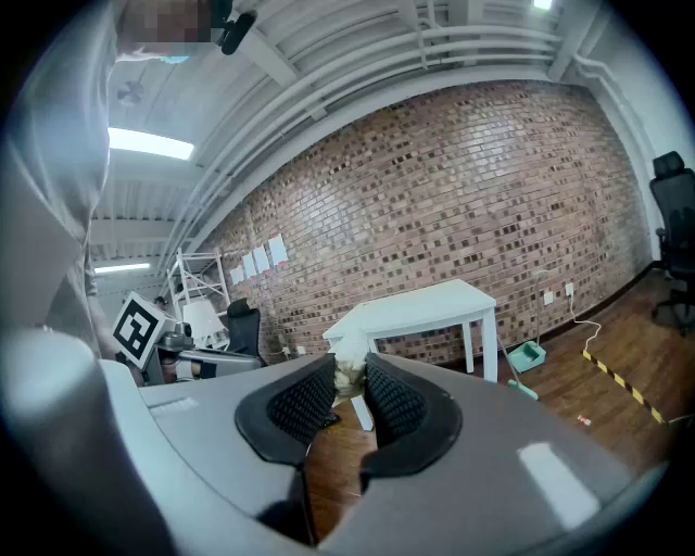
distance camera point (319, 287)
152 centimetres
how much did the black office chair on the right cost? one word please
unknown
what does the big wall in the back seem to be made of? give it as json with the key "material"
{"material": "brick"}
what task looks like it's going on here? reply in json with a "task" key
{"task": "holding a small pale object in the gripper"}
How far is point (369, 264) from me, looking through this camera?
132 centimetres
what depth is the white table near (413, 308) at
79 centimetres
